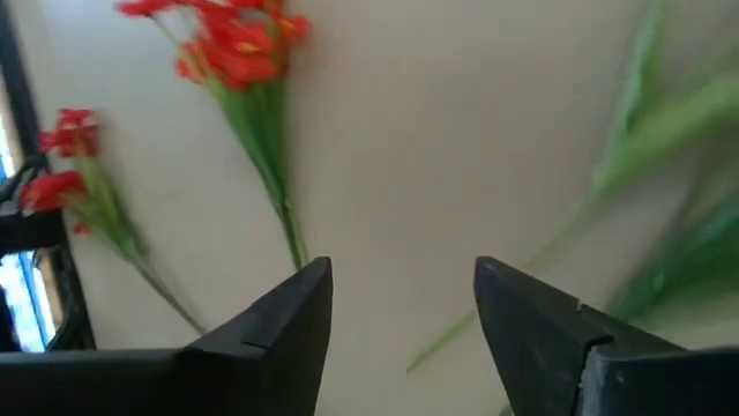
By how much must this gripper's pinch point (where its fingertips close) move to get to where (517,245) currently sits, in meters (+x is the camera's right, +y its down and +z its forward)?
(0.078, 0.005, 0.125)

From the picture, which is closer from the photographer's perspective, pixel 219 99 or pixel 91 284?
pixel 219 99

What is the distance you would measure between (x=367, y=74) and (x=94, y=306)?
554 millimetres

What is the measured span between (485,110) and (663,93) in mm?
88

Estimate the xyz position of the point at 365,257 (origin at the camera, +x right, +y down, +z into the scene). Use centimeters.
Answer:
(-0.9, 3.8, 29.4)

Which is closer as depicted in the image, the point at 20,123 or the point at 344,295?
the point at 344,295

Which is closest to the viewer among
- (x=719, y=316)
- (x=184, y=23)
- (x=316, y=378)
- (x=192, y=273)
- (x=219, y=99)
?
(x=316, y=378)

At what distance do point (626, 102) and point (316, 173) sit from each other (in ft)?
0.688

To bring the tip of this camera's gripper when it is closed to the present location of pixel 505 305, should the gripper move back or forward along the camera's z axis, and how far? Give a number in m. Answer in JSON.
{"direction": "back", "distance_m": 0.023}

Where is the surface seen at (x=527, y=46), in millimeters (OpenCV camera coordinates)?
(85, -91, 212)

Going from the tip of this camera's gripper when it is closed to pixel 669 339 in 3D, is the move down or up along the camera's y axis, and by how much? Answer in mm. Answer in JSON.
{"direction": "down", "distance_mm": 53}

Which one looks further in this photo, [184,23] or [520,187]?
[184,23]

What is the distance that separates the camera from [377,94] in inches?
10.34

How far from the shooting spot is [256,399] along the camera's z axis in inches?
2.04

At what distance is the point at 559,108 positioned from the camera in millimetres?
210

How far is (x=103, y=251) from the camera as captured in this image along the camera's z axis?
0.498 m

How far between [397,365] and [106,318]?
472mm

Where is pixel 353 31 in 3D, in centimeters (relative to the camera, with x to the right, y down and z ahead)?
(-1.6, -12.3, 26.2)

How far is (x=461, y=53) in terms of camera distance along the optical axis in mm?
230

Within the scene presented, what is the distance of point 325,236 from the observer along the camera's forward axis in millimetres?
310

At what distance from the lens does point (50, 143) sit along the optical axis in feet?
1.456

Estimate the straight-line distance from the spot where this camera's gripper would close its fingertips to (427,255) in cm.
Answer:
16.1

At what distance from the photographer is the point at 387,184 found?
0.272 m

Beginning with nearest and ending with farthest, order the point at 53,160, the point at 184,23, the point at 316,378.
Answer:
the point at 316,378 → the point at 184,23 → the point at 53,160

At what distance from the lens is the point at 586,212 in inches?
8.36

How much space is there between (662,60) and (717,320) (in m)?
0.135

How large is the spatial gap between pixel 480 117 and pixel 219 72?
0.185 metres
